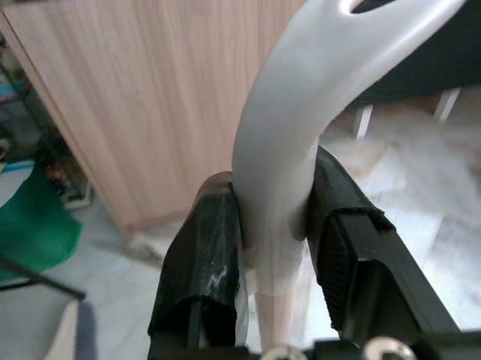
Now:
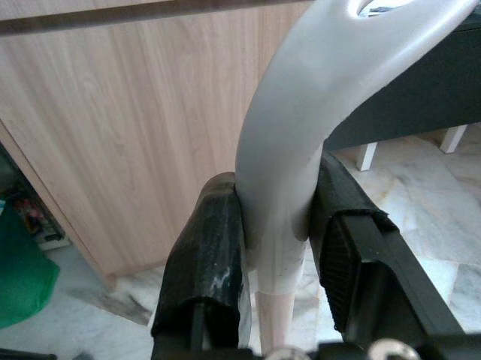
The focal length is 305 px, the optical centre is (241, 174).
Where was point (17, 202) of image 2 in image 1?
[42, 167]
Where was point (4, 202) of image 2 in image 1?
[33, 163]
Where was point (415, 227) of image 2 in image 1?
[405, 186]
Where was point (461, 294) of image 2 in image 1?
[442, 241]
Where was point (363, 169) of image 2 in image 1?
[359, 137]
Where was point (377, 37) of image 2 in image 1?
moved
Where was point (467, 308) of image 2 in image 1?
[448, 252]
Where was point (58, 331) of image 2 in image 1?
[84, 275]
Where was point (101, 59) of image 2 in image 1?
[124, 20]
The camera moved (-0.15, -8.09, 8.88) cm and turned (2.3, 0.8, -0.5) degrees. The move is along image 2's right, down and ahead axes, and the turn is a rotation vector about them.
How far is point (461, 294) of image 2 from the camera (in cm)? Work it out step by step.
In image 1: (442, 241)
Lens distortion: small
Without the rotation = (442, 241) rotated by (-2.3, -0.8, 0.5) degrees = (437, 255)
Shift in y = 255 - 294 = -39 px
Pixels from centre = 255 - 174 = 81 px
Depth = (focal length × move down - pixels from centre × move ahead) / shift = (305 × (-8.09) - 81 × 8.88) / (-39) = (-2467.45 - 719.28) / (-39) = -3186.73 / (-39) = 81.7 cm
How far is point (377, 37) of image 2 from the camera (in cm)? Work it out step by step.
In image 1: it moved, so can't triangulate
Depth by eye ≈ 6.3 cm
